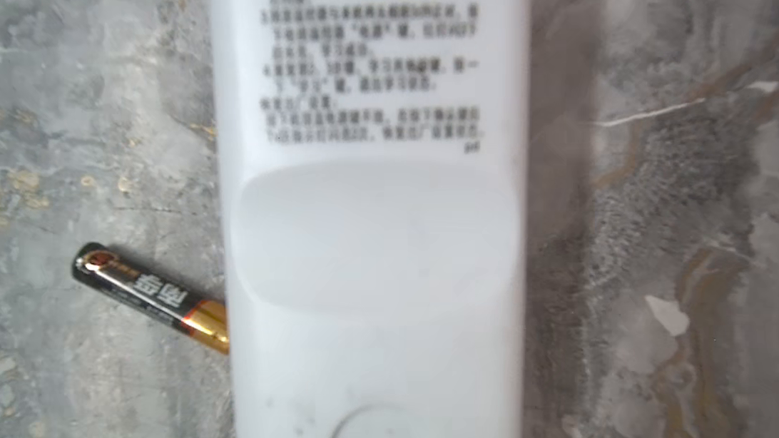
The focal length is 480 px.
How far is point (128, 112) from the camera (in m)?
0.125
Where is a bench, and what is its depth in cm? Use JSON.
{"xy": [760, 290], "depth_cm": 12.7}
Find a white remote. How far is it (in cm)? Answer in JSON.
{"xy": [373, 232], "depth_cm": 7.0}
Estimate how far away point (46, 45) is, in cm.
12.5
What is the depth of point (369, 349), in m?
0.071
